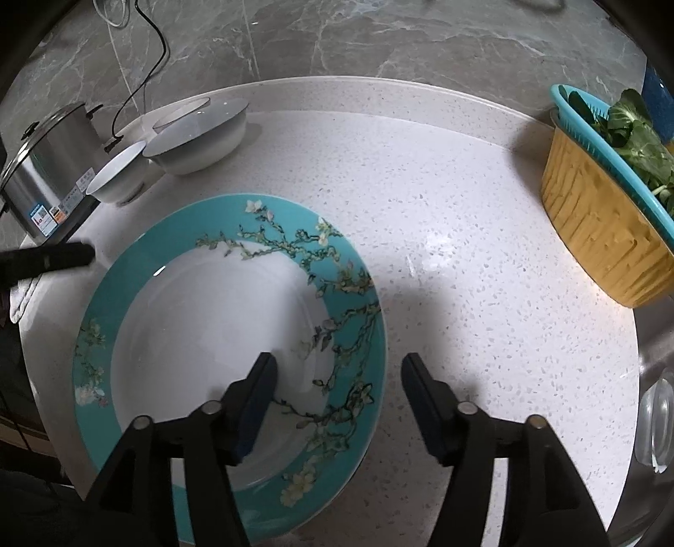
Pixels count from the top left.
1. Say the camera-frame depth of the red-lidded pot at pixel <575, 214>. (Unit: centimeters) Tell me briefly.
I don't see any red-lidded pot in this image.
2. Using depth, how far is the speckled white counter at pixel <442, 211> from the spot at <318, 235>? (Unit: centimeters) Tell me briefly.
Looks like 13.0 centimeters.
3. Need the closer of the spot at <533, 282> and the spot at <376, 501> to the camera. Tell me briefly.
That's the spot at <376, 501>.
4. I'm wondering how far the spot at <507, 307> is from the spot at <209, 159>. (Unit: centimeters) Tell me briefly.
Somewhere around 33.8 centimeters.
